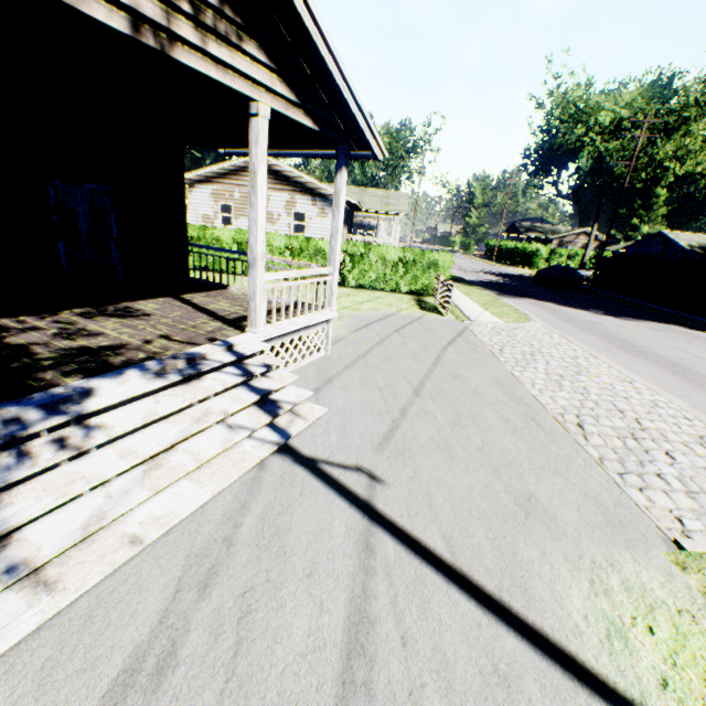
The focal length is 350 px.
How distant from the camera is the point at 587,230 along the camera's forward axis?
202 ft

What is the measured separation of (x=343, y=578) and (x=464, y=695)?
119 centimetres

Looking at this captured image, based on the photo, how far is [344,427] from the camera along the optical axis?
5.61 meters

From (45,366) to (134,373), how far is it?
3.80ft

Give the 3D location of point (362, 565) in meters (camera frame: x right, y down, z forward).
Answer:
(0.09, 2.02, 3.36)

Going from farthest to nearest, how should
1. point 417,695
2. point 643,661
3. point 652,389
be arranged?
point 652,389 → point 643,661 → point 417,695

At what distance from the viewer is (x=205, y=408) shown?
15.1 ft

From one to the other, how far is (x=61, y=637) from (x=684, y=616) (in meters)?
5.19

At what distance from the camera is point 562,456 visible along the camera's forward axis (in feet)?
18.0

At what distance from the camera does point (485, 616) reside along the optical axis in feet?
9.95

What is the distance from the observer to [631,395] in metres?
7.97

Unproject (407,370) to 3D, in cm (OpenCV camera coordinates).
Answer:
(127, 40, 821)

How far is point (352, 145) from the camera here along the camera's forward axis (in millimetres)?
7301

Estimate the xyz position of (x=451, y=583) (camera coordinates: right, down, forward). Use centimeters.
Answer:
(92, 214, 329)

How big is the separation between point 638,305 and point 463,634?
2699 cm

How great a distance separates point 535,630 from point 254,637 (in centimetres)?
231

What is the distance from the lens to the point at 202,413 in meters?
4.49

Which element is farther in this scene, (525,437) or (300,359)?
(300,359)

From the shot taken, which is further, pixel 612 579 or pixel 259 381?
pixel 259 381

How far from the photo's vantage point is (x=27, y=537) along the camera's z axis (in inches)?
112

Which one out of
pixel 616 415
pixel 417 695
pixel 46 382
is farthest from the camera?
pixel 616 415

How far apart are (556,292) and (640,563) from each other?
990 inches
